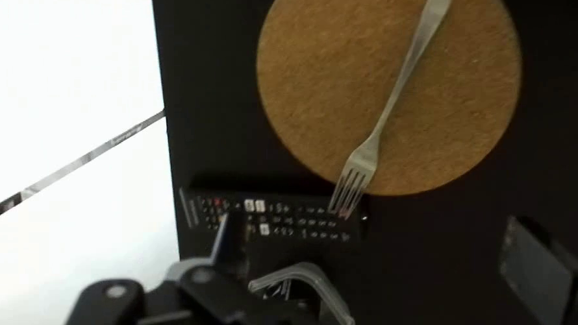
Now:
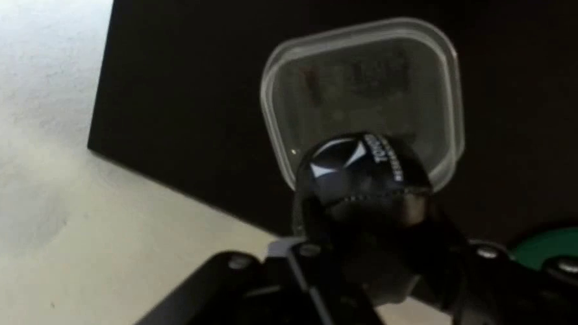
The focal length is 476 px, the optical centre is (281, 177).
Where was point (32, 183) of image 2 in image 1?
out of view
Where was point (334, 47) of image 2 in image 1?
[264, 282]
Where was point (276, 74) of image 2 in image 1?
hidden
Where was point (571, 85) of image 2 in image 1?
[395, 273]
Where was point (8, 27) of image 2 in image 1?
[142, 258]
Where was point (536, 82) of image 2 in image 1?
[378, 273]
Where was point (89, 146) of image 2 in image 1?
out of view
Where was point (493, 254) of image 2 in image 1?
on the gripper
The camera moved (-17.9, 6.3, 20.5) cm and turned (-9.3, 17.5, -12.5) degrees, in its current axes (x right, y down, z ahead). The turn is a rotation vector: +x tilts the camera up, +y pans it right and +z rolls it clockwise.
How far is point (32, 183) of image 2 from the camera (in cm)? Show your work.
Same point in image 1: out of view, so can't triangulate
Depth ≈ 28.0 cm
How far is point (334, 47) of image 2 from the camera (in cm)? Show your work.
Same point in image 1: (264, 282)
Lens distortion: small
Corrected for the turn = (264, 282) rotated by (9.3, -17.5, 12.5) degrees = (100, 185)
Parallax in x = 100 − 334 = -234 px
Pixels from centre = 100 − 281 = -181 px
Depth = (focal length × move right − pixels from centre × move ahead) / parallax = (476 × (-17.9) − (-181) × 20.5) / (-234) = (-8520.4 − (-3710.5)) / (-234) = -4809.9 / (-234) = 20.6 cm
